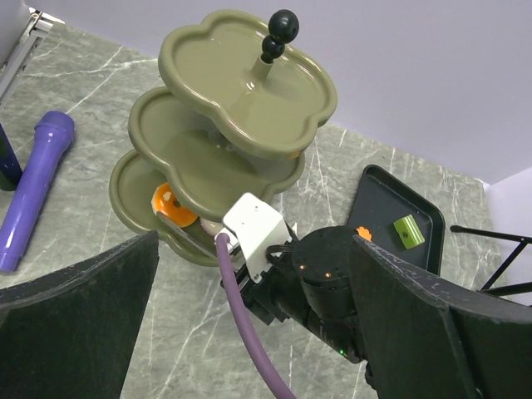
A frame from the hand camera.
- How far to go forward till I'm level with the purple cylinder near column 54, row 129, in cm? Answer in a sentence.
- The forward offset of the purple cylinder near column 54, row 129 from the gripper's fingertips along the gripper's pointing direction is 29 cm.
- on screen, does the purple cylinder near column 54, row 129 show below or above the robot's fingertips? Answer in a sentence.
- The purple cylinder near column 54, row 129 appears above the robot's fingertips in the photo.
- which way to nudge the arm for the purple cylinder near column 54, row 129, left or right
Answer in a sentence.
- The lateral correction needed for the purple cylinder near column 54, row 129 is to the left.
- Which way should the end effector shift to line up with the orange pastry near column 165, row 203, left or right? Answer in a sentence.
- Compared with the jaws, the orange pastry near column 165, row 203 is off to the left.
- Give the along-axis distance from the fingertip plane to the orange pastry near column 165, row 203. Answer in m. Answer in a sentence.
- The remaining forward travel before the fingers are even with the orange pastry near column 165, row 203 is 0.22 m.
